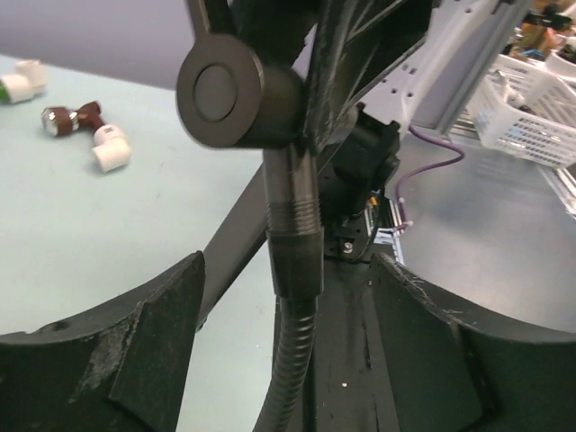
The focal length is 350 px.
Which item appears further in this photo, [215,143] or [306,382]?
[306,382]

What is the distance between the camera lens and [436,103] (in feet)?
2.377

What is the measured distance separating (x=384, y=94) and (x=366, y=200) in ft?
0.458

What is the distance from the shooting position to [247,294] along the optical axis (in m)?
0.393

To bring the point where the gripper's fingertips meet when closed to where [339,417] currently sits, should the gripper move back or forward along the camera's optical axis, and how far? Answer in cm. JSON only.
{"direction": "forward", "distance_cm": 17.3}

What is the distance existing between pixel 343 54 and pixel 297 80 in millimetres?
19

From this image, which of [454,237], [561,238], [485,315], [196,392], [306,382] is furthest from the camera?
[561,238]

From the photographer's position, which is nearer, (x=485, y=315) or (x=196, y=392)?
(x=485, y=315)

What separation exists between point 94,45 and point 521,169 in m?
0.883

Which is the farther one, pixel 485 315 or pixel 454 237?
pixel 454 237

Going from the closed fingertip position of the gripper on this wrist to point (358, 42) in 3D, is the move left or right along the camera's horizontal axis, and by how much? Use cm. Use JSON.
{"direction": "right", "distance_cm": 2.5}

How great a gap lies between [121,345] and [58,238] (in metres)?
0.384

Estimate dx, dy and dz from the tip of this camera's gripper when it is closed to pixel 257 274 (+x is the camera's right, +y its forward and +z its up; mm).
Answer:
(-37, 266, -47)

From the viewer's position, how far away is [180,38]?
0.648 m

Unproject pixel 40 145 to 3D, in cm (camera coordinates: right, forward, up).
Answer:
(-34.4, 47.9, 10.1)

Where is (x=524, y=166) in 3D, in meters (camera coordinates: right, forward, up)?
(0.492, 0.736, 0.111)

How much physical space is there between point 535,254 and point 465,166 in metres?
0.211

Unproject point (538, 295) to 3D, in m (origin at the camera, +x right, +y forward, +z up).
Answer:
(0.346, 0.486, -0.107)

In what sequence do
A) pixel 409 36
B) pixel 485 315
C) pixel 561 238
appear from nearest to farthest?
pixel 485 315 < pixel 409 36 < pixel 561 238

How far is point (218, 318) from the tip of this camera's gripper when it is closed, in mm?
245

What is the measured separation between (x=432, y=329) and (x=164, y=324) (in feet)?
0.238

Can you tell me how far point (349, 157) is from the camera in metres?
0.412

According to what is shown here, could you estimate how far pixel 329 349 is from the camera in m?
0.365

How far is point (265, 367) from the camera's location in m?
0.342

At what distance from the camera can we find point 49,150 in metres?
0.476

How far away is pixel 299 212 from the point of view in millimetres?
123

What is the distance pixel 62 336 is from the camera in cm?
6.5
